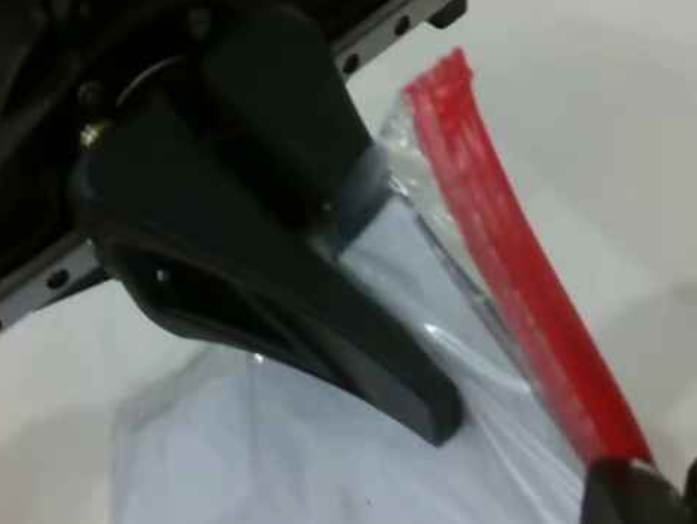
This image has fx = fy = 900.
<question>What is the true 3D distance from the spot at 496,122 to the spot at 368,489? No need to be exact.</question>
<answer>Approximately 17 centimetres.</answer>
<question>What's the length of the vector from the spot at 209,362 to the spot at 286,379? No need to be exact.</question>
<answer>Approximately 5 centimetres.</answer>
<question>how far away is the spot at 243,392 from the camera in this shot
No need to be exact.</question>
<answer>Approximately 36 centimetres.</answer>
